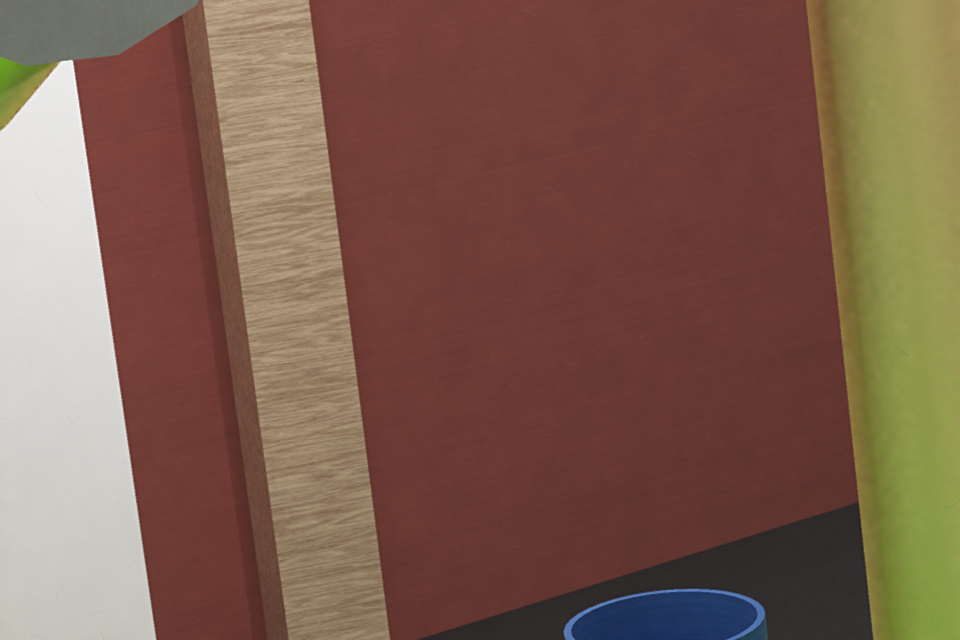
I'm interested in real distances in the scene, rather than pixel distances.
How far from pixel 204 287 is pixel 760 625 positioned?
3.156m

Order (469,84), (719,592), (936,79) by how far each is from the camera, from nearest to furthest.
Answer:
(936,79), (719,592), (469,84)

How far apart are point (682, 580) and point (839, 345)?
48.1 cm

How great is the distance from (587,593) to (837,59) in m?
3.958

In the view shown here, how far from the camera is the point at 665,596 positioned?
4.679ft

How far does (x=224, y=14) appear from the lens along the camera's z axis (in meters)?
4.238

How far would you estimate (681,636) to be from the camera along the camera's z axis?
143.0 cm

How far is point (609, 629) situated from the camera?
4.665 ft

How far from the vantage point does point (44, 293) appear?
334.5cm

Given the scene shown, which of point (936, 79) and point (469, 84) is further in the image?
point (469, 84)

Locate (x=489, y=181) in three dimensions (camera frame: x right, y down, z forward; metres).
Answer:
(0.014, -0.197, 4.708)

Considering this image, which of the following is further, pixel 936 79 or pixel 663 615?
pixel 663 615

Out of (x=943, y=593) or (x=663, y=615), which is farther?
(x=663, y=615)

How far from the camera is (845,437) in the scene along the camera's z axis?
512.0cm

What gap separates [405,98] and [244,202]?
0.412 metres

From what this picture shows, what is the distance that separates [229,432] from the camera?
4.535 m

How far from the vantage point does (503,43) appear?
184.62 inches

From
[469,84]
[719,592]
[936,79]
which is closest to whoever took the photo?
[936,79]

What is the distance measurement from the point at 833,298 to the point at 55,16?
14.077 ft

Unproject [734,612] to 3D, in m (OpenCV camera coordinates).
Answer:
(0.109, 0.125, 1.412)

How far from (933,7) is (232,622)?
3.731m

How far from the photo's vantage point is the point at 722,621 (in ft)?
4.656

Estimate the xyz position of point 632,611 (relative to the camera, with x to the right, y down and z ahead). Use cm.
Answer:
(6.6, 12.6, 142.6)
